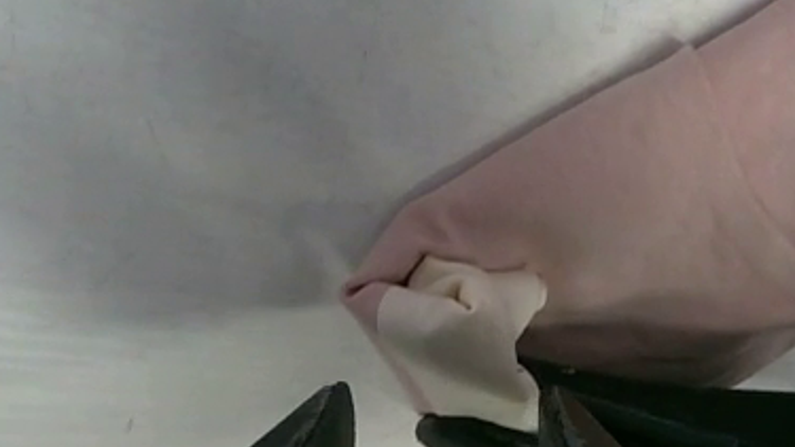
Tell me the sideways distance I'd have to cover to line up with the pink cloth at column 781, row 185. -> Right: 71 millimeters
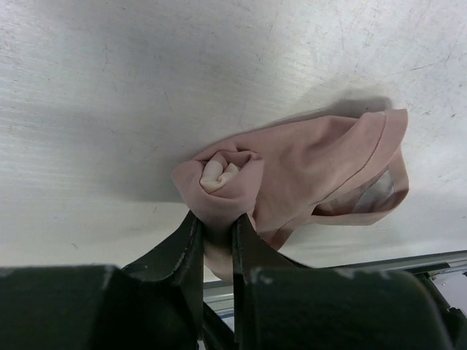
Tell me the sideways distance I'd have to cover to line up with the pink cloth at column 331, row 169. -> Right: 52 millimeters
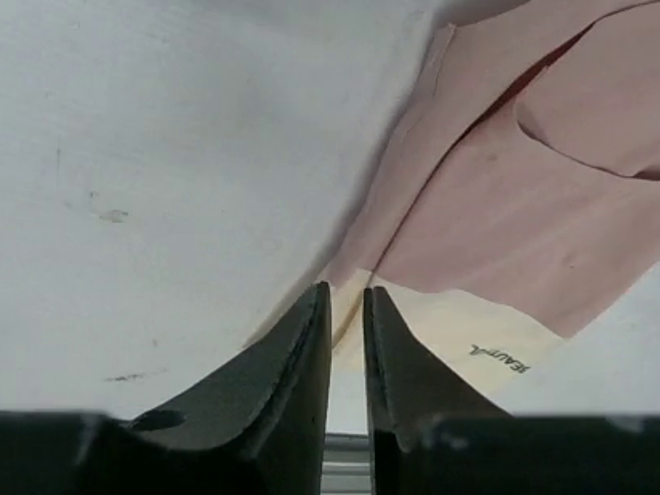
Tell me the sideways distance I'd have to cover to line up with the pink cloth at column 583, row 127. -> Right: 85 millimeters
